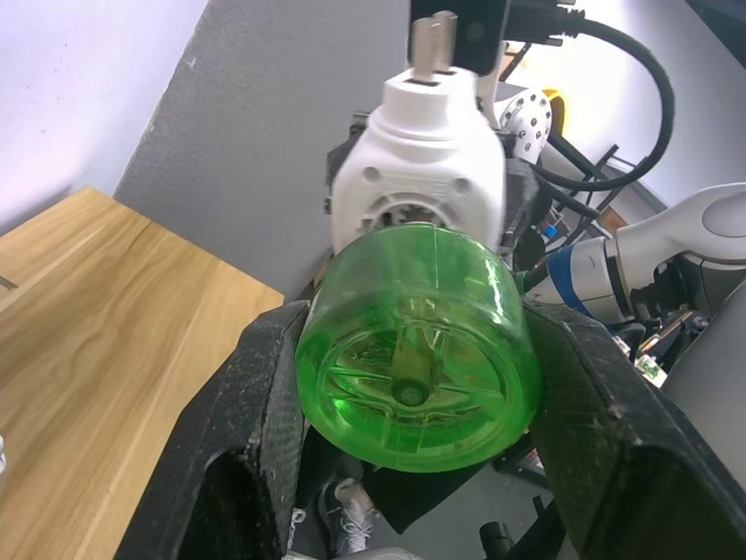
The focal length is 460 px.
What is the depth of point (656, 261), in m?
0.29
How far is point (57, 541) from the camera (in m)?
0.27
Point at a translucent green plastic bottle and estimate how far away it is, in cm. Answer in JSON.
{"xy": [417, 373], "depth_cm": 8.3}
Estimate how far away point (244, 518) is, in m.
0.06
